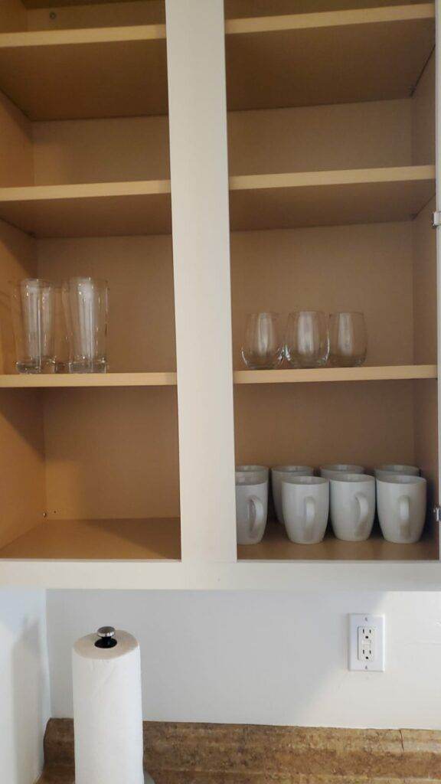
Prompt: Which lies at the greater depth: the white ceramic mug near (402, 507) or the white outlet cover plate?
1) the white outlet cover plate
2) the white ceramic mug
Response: 1

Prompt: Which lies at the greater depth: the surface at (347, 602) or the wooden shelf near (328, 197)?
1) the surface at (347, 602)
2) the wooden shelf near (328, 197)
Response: 1

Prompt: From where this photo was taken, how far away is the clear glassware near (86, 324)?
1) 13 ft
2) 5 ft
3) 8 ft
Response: 2

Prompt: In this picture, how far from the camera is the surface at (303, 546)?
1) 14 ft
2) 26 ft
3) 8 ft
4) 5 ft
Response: 4

